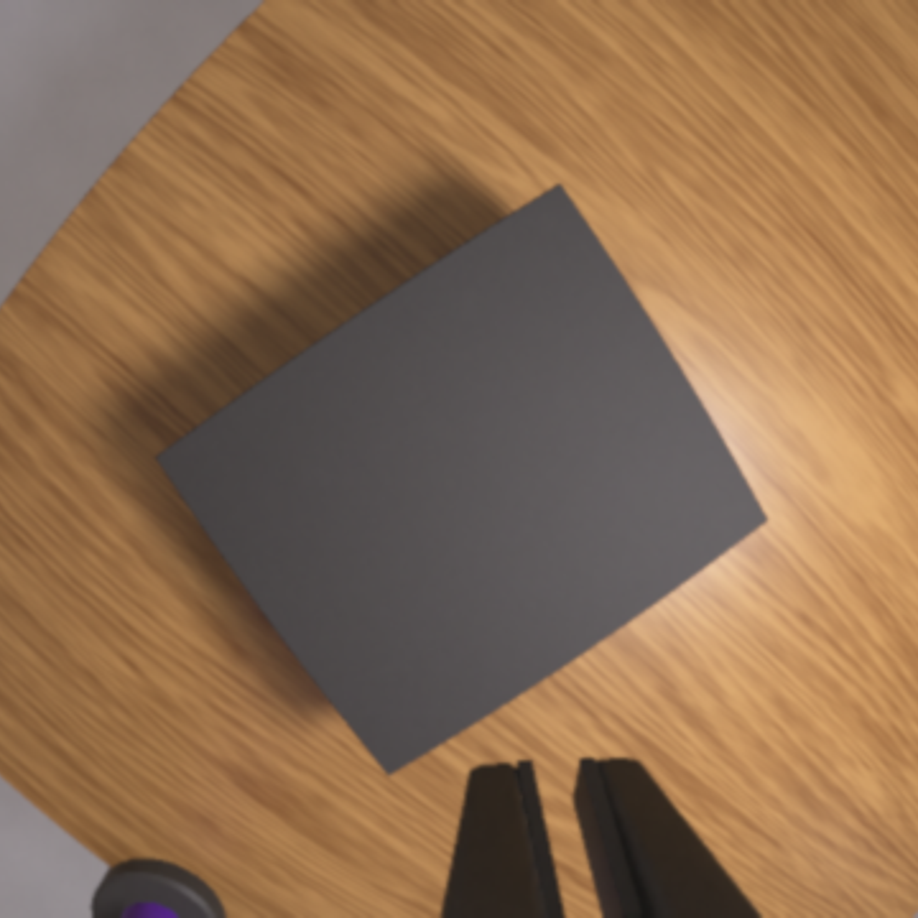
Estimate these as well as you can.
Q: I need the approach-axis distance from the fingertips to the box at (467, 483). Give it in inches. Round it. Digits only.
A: 9
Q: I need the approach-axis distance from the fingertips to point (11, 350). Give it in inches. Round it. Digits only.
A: 13
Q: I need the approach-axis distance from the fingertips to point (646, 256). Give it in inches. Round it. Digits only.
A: 13
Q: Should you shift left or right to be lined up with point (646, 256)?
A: right
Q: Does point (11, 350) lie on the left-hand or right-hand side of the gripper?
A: left
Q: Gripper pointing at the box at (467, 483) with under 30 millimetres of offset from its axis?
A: No.
